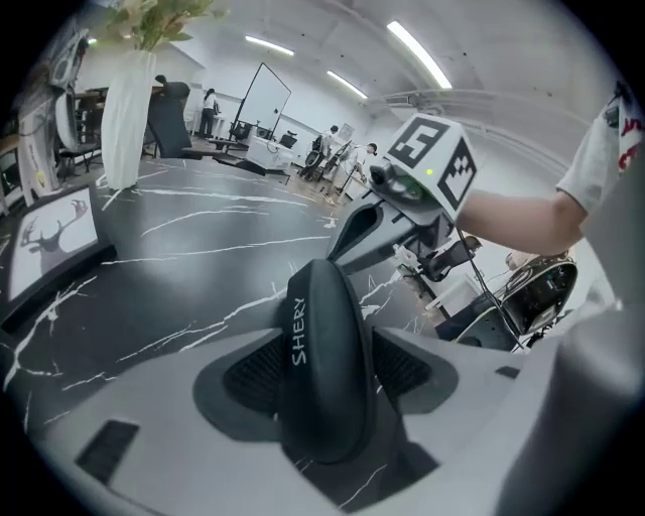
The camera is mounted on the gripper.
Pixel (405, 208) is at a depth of 13.6 cm.
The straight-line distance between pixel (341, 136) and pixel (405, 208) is 591.9 cm.
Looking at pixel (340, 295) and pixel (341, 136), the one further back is pixel (341, 136).
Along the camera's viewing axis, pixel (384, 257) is 16.0 cm out.
